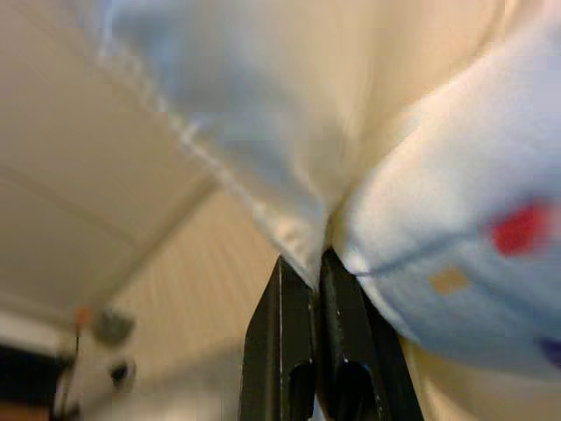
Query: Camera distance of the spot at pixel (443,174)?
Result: Roughly 6.6cm.
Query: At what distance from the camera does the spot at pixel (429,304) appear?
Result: The camera is 6.9cm from the spot at pixel (429,304).
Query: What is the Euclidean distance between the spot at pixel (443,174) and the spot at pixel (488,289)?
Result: ~2.2cm
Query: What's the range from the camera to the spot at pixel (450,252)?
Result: About 6.5cm from the camera.
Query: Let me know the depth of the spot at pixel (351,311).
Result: The spot at pixel (351,311) sits about 6.7cm away.
